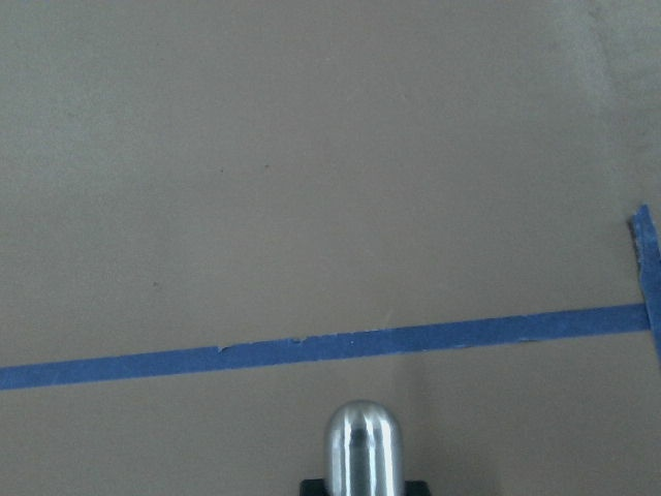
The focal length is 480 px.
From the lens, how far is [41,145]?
0.238m

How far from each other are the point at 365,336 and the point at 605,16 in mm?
171

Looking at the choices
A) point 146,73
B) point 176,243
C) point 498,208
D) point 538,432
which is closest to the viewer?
point 538,432

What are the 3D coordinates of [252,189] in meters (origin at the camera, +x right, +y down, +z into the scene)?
(-0.035, -0.027, 0.213)

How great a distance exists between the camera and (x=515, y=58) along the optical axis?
0.207 meters

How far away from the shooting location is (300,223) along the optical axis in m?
0.205

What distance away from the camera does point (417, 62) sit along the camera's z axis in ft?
0.704

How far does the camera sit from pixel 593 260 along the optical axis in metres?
0.182

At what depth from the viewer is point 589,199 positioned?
0.187 m

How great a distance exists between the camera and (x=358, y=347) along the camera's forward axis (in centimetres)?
18.8

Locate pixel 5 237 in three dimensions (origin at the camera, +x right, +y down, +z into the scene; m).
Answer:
(-0.155, -0.007, 0.228)

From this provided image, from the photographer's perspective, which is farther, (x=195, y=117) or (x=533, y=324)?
(x=195, y=117)

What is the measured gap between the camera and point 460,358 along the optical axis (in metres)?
0.181

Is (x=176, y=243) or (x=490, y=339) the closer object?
(x=490, y=339)

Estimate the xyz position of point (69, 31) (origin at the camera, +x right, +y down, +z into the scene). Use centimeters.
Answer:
(-13.9, -11.6, 25.4)

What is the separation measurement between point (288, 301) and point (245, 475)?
0.068 metres

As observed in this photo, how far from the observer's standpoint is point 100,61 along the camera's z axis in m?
0.245

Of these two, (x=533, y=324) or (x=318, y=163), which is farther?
(x=318, y=163)

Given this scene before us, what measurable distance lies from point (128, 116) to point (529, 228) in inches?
7.51

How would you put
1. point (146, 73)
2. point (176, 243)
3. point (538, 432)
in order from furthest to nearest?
1. point (146, 73)
2. point (176, 243)
3. point (538, 432)

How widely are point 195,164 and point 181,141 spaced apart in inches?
0.59

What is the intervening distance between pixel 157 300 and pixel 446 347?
122 mm

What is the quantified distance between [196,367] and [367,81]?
0.145 meters
